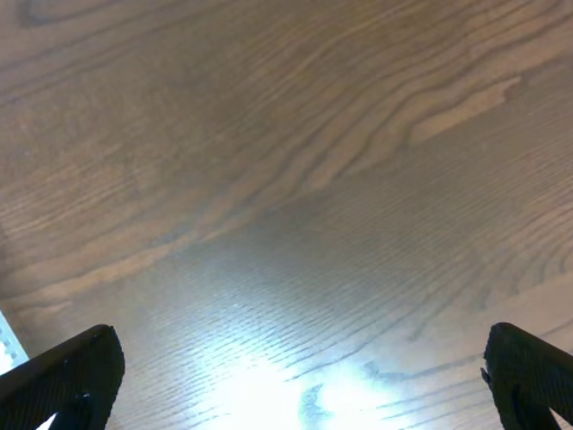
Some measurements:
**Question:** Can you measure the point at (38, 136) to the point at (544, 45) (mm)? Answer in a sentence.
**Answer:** distance from the point at (38, 136) to the point at (544, 45) is roughly 489 millimeters

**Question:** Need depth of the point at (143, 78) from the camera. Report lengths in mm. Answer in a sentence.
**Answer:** The z-distance from the camera to the point at (143, 78) is 366 millimeters.

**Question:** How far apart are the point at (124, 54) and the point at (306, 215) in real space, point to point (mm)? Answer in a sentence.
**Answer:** As the crow flies, the point at (124, 54) to the point at (306, 215) is 228 millimeters.

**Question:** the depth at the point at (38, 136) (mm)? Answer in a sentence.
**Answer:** The distance from the camera to the point at (38, 136) comes out to 373 millimeters.

